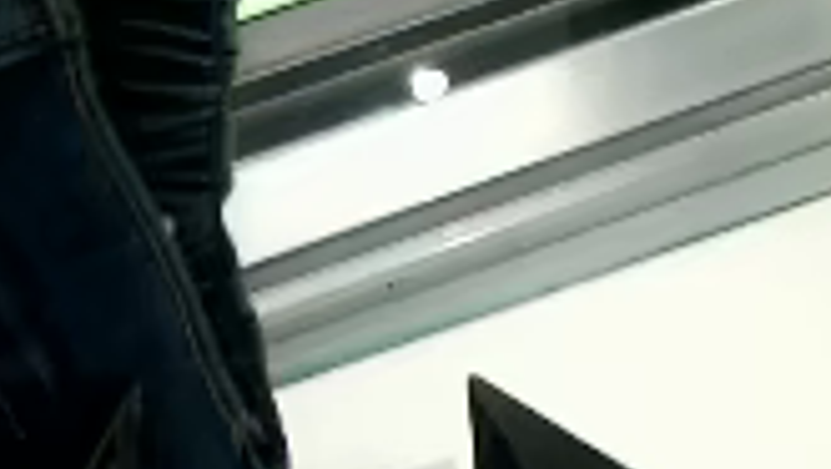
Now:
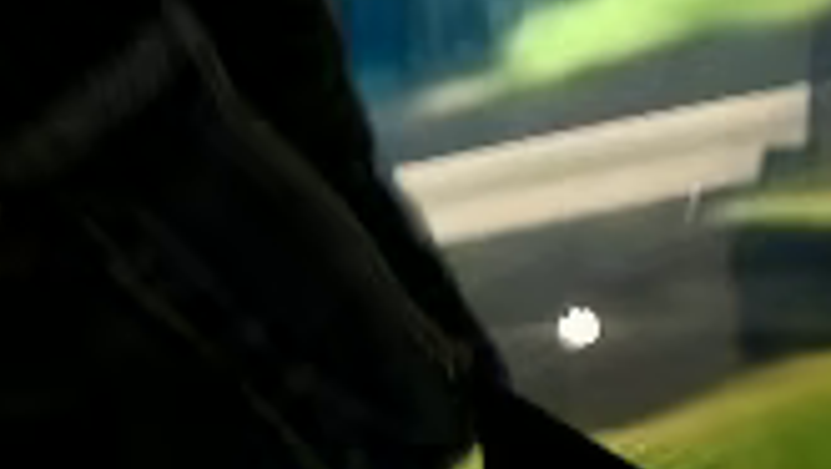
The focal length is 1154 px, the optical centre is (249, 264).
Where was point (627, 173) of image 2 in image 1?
out of view
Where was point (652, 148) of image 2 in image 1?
out of view
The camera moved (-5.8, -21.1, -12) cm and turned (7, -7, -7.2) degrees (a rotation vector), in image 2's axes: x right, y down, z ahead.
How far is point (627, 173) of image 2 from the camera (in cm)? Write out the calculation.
Same point in image 1: out of view, so can't triangulate
Depth by eye ≈ 27.3 cm
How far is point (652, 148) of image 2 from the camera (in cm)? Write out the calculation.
Same point in image 1: out of view, so can't triangulate
Depth by eye ≈ 27.1 cm
